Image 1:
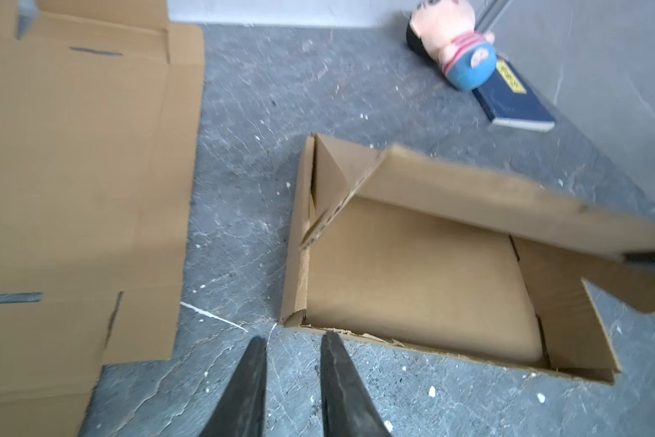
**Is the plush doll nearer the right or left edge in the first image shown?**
right

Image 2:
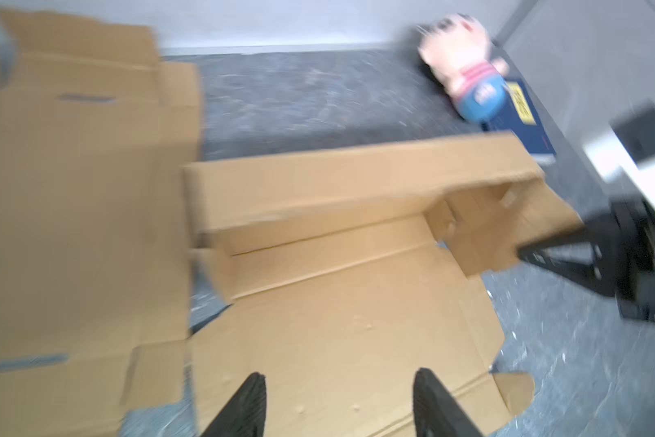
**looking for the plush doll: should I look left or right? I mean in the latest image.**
right

